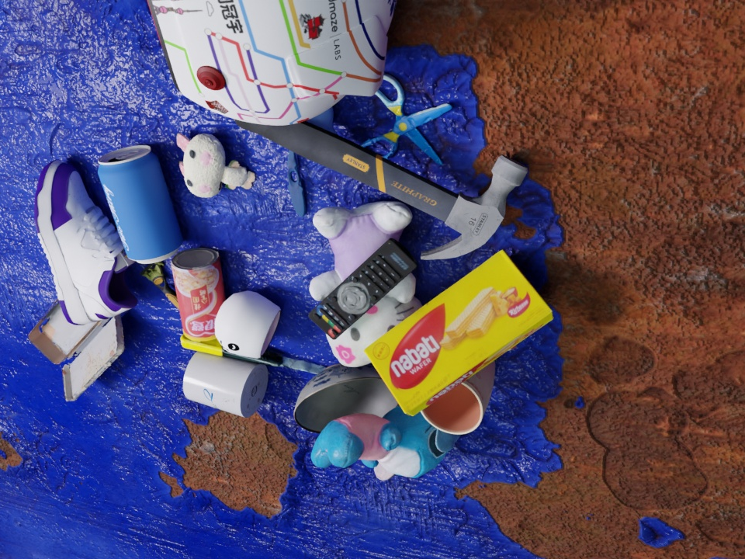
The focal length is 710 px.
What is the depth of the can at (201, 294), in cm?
101.0
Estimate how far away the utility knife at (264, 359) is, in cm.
104.6
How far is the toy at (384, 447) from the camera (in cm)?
96.7
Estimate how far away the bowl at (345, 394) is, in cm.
98.3
